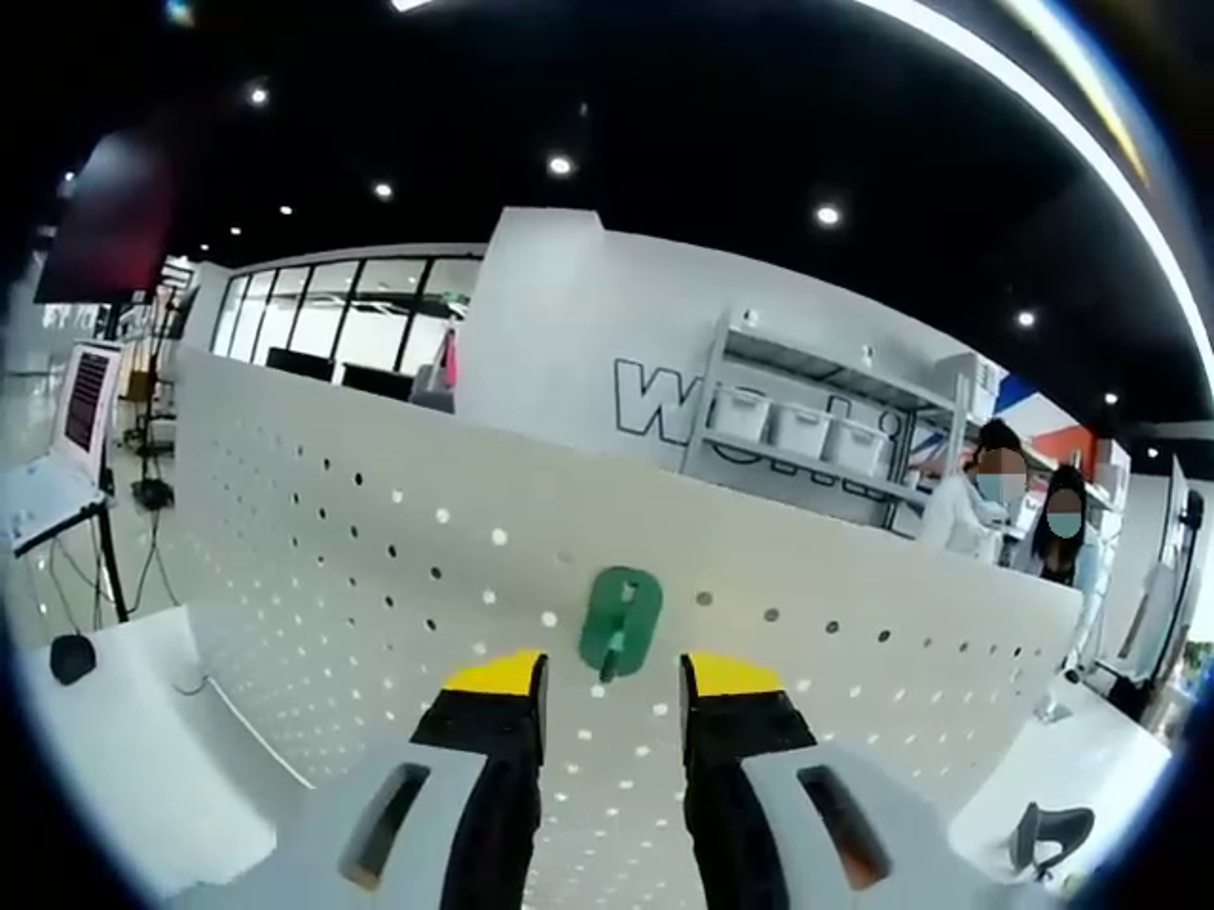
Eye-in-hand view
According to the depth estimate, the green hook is 0.14 m from the camera.
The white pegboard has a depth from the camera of 0.16 m.
